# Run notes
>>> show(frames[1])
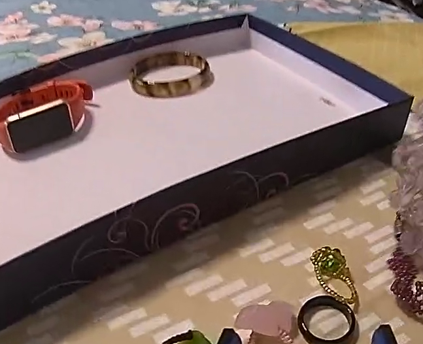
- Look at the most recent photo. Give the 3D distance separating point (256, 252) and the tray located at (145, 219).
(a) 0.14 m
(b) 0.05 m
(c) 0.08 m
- b
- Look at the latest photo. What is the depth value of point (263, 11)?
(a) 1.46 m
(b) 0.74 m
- b
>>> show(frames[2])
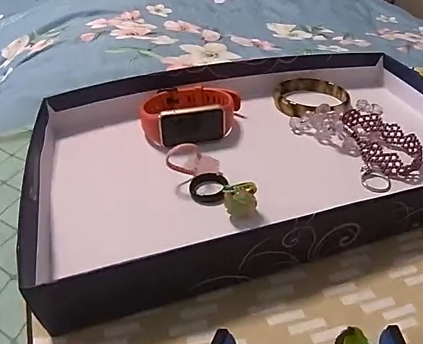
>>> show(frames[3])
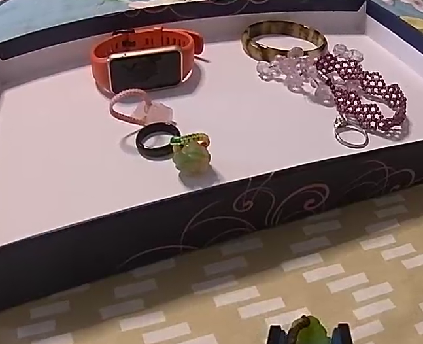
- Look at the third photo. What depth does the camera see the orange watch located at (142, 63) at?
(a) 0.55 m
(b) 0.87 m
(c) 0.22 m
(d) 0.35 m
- c
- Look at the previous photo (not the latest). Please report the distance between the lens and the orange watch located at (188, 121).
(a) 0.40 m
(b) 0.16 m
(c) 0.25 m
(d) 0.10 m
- c
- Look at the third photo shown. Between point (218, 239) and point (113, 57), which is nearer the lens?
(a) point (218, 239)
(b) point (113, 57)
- a
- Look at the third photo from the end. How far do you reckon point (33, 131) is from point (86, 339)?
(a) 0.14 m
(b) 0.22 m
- a
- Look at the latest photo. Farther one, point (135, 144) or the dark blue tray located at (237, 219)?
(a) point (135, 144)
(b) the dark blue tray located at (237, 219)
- a
